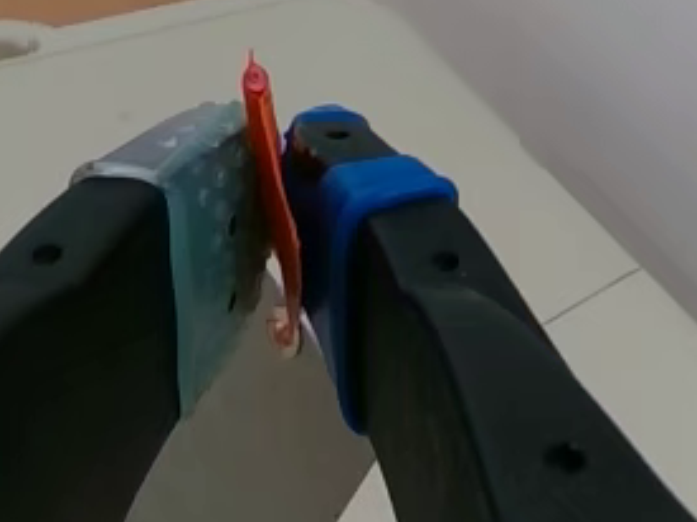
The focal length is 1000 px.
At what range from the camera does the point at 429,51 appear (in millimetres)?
599

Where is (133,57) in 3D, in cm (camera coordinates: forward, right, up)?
(52.7, -11.6, 11.0)

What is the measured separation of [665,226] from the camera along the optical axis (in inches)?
26.80

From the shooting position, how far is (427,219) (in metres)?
0.102

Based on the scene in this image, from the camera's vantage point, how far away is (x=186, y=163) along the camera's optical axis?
109 mm

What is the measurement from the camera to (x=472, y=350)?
0.079 meters

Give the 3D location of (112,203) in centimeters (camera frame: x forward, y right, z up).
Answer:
(9.9, -2.3, 0.6)

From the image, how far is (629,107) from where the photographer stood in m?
0.667

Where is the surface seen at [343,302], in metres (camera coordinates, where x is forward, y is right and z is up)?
(0.109, 0.000, -0.004)

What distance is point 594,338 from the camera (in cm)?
49.4

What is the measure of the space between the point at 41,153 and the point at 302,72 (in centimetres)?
15.7

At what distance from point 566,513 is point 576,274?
0.465 metres

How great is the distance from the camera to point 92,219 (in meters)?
0.096

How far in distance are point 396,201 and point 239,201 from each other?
2.5 cm

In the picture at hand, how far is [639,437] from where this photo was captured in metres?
0.464
